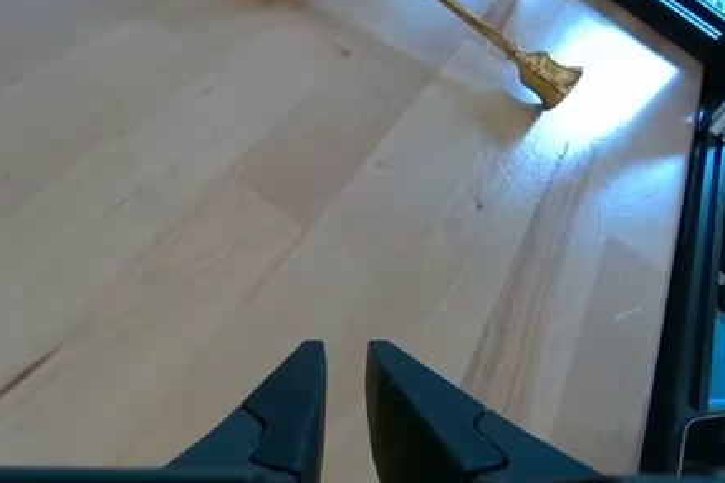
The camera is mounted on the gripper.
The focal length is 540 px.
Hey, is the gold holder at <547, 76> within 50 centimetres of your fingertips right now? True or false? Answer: True.
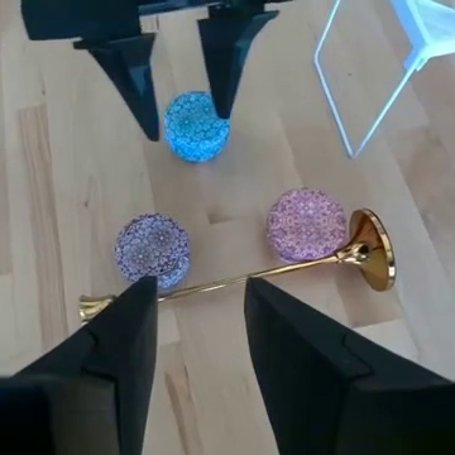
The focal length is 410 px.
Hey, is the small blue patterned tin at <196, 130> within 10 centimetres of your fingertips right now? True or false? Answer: False.
